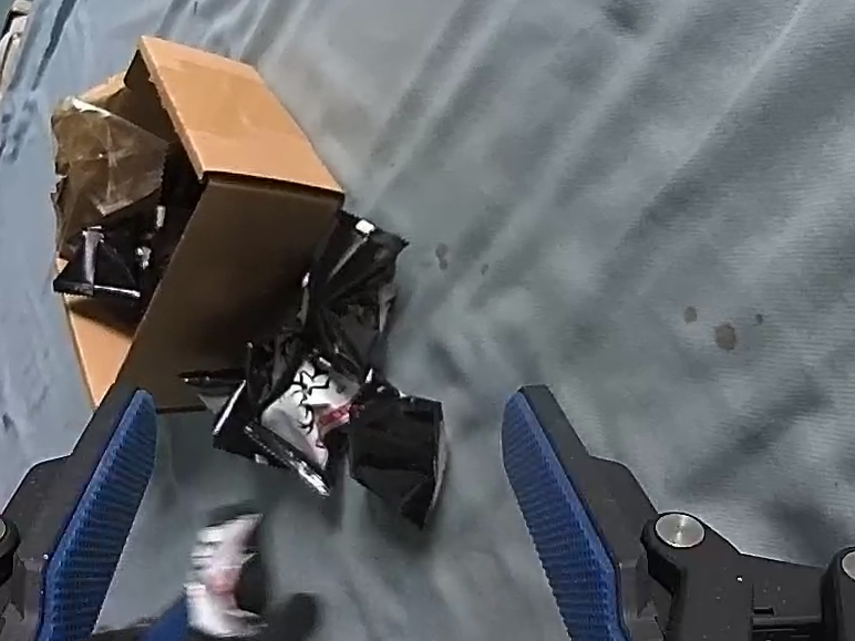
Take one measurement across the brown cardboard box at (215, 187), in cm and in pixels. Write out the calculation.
Physical size: about 20.7 cm
Endpoints: (172, 408), (240, 62)
Size in the image = sqrt((240 - 172)^2 + (408 - 62)^2) = 353 px
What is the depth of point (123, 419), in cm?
10.4
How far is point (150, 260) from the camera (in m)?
0.416
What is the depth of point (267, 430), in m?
0.329
